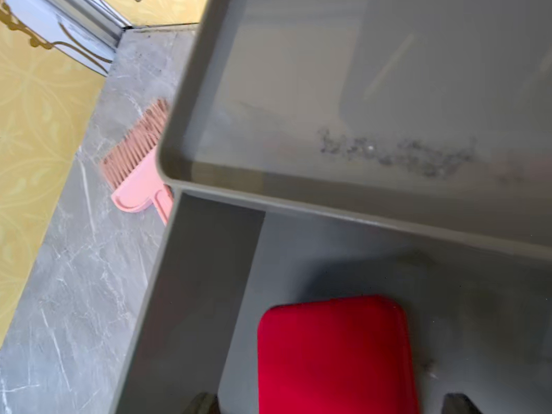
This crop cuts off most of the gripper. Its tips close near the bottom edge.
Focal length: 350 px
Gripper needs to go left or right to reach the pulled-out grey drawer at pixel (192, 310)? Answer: I'd say left.
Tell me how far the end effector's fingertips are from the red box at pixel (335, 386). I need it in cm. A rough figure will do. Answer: I estimate 2 cm.
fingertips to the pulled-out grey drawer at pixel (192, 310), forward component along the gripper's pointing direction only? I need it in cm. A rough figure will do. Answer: Roughly 5 cm ahead of the tips.
